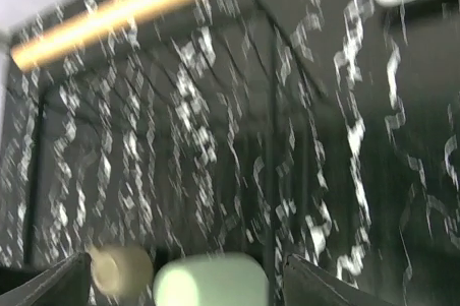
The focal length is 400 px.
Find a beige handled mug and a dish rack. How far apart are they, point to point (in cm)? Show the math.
Beige handled mug: at (121, 268), depth ≈ 47.6 cm
Dish rack: at (228, 78), depth ≈ 50.8 cm
Offset across the image ≈ 27.2 cm
Depth offset = 50.8 − 47.6 = 3.2 cm
Straight-line distance = √(offset across the image² + depth offset²) = √(27.2² + 3.2²) = 27.4 cm
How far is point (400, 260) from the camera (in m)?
0.37
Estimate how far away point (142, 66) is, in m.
0.60
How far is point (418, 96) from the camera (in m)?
0.38
